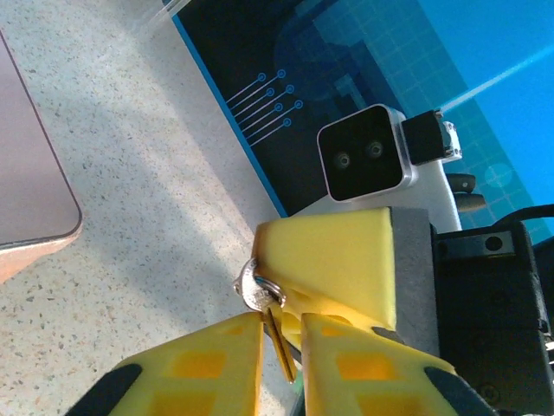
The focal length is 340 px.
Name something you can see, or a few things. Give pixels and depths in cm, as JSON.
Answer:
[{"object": "thin dark-silver metal key", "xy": [277, 336], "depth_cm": 10.8}]

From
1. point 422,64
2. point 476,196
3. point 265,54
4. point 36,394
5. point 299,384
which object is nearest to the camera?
point 36,394

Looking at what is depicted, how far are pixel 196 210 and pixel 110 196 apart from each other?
4.86 inches

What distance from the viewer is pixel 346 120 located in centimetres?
17.2

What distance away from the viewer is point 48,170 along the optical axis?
6.20 inches

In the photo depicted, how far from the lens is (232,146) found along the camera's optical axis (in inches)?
24.60

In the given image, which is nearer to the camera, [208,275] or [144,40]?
[208,275]

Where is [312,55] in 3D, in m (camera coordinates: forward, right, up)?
(0.674, 0.072, 0.304)

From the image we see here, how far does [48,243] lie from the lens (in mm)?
143

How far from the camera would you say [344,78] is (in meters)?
0.66

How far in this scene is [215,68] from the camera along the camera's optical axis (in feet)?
2.43

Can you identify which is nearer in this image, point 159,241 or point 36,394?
point 36,394

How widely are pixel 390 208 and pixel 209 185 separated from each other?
40.0 centimetres

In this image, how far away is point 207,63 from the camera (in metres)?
0.74

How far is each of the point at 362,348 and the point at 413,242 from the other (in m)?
0.05

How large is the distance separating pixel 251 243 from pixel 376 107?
359 millimetres

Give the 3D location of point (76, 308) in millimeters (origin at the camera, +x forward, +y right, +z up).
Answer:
(227, -136, -69)

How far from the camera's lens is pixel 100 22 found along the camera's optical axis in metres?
0.43
